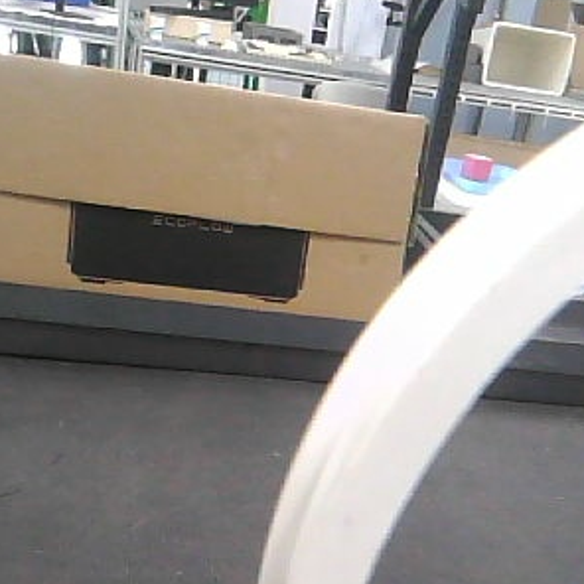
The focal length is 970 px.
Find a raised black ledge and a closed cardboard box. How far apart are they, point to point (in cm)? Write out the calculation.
Raised black ledge: pixel (62, 294), depth ≈ 93.6 cm
Closed cardboard box: pixel (180, 156), depth ≈ 93.3 cm
Difference across the image ≈ 17.5 cm
Depth difference = 93.6 - 93.3 = 0.3 cm
Straight-line distance = √(difference across the image² + depth difference²) = √(17.5² + 0.3²) = 17.5 cm
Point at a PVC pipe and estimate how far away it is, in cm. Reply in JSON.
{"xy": [533, 225], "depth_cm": 8.6}
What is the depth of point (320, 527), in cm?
9.0
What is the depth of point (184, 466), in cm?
81.9
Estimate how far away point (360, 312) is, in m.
1.010
